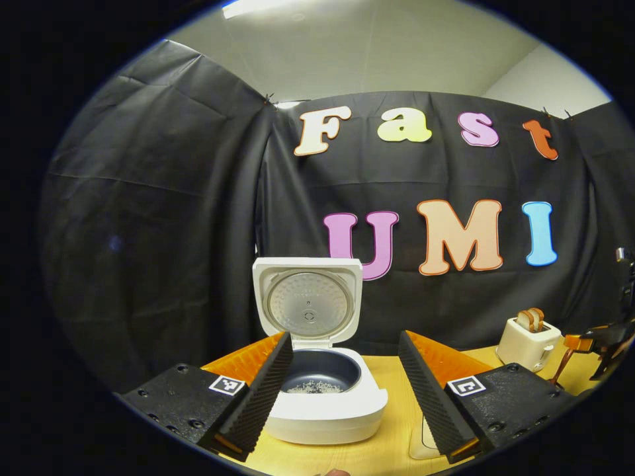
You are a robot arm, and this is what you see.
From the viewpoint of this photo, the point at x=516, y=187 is 50.8 centimeters away.
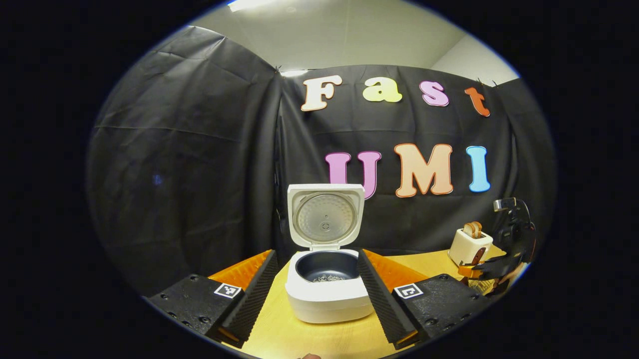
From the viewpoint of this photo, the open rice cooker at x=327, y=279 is 46.0 centimeters away.
